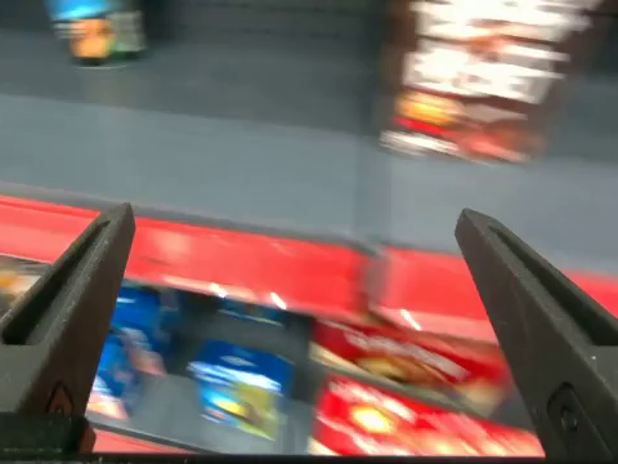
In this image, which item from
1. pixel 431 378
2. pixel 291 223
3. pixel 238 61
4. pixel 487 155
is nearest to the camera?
pixel 291 223

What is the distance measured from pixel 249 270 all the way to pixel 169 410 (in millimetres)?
379

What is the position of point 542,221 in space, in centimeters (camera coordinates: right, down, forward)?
(15.1, -0.7, 28.9)

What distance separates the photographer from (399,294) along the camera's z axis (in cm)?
26.3

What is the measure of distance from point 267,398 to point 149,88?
35.5 cm

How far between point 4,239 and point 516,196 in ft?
1.156

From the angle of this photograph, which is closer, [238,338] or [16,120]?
[16,120]

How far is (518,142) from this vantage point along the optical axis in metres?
0.317

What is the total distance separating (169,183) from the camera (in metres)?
0.281

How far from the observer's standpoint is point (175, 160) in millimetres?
301

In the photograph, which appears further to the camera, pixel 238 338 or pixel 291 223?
pixel 238 338

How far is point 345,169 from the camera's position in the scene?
0.309 m

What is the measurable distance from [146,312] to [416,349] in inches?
13.64

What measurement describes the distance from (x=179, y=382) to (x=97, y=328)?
0.526 metres

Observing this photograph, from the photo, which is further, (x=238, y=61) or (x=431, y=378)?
(x=431, y=378)

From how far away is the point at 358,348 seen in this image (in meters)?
0.569

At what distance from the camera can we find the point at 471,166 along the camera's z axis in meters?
0.326

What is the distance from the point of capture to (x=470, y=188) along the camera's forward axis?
0.305 m

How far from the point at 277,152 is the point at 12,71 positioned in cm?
30.6

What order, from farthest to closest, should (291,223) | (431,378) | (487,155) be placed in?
(431,378) → (487,155) → (291,223)

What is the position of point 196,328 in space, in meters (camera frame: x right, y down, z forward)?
(-0.167, 0.142, 0.615)

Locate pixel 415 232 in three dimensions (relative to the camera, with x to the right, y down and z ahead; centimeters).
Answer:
(6.5, 0.0, 26.7)

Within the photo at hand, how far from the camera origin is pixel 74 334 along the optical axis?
0.079m
